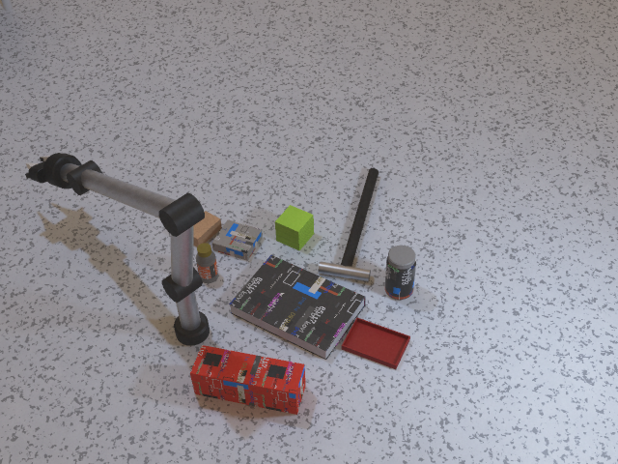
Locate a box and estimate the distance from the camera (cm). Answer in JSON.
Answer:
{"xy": [238, 240], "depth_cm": 182.8}

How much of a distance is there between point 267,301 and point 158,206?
38.3 cm

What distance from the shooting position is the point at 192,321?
1629 millimetres

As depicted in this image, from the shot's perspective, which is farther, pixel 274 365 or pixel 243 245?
pixel 243 245

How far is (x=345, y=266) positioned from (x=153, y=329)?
42.6 cm

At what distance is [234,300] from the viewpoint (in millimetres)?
1704

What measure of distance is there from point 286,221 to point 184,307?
1.103 ft

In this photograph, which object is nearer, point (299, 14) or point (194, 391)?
point (194, 391)

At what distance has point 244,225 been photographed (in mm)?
1859

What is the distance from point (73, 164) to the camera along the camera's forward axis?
174.4cm

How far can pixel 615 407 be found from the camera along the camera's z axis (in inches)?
60.54

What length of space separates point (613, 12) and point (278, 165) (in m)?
1.197

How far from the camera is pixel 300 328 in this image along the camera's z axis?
5.411 ft

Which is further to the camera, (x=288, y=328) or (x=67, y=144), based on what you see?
(x=67, y=144)

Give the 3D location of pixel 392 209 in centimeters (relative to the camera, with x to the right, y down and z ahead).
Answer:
(19.5, -5.3, 191.9)

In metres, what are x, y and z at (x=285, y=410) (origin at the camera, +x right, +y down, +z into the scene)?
(-0.045, 0.335, 1.544)

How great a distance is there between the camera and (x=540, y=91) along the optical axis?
7.271 ft

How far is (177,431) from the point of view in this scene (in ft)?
5.014
